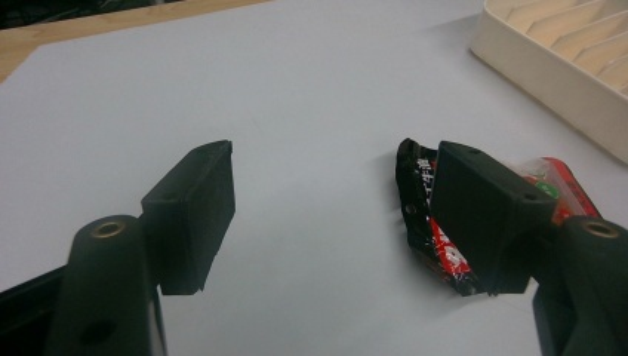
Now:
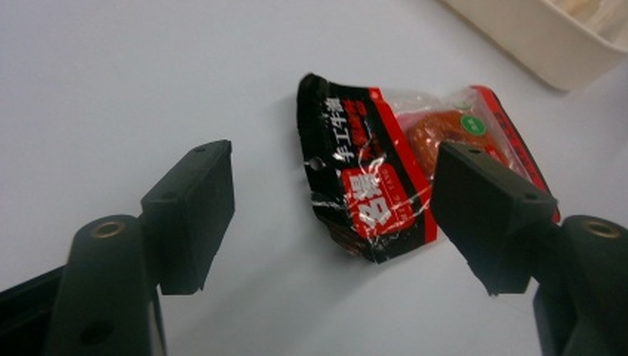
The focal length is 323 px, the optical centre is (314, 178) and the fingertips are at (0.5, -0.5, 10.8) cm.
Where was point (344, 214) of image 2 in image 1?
[433, 252]
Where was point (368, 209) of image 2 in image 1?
[452, 250]
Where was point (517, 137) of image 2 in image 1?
[590, 205]
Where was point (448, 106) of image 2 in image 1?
[522, 172]
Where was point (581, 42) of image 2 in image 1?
out of view
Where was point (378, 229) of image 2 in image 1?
[462, 267]
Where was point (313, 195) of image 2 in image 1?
[408, 233]
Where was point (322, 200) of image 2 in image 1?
[415, 239]
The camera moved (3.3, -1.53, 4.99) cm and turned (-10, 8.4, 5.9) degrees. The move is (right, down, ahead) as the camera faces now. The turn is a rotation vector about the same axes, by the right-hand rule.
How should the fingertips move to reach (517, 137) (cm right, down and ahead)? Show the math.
Same point in image 1: (590, 205)
Lens distortion: small, but the parallax is too slight for a reliable depth
Estimated depth ≈ 20.9 cm
Right of the camera ≈ 13.3 cm
Down from the camera ≈ -2.7 cm
Offset = (right, down, depth) - fingertips = (13.3, -2.7, 20.9) - (0.5, -0.5, 10.8) = (12.8, -2.2, 10.1) cm
Would the fingertips close on that exact spot? no
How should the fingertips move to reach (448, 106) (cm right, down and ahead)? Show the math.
Same point in image 1: (522, 172)
Lens distortion: small, but the parallax is too slight for a reliable depth
Estimated depth ≈ 22.8 cm
Right of the camera = (x - centre x) · depth / focal length = (448 - 314) · 22.8 / 323 = 9.5 cm
Down from the camera = (y - centre y) · depth / focal length = (106 - 178) · 22.8 / 323 = -5.1 cm
Offset = (right, down, depth) - fingertips = (9.5, -5.1, 22.8) - (0.5, -0.5, 10.8) = (9.0, -4.6, 12.0) cm
Would the fingertips close on that exact spot? no
